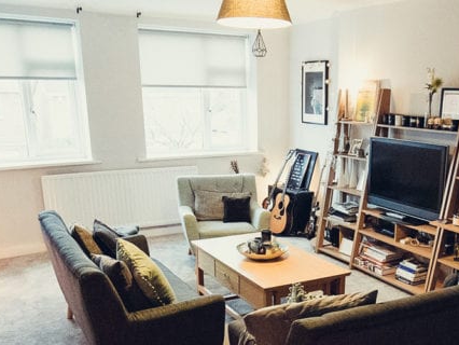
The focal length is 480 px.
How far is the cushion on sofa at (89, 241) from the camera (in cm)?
270.3
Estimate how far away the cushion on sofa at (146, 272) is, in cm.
233.4
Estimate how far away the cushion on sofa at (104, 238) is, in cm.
280.9
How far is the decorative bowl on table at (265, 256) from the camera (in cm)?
307.0
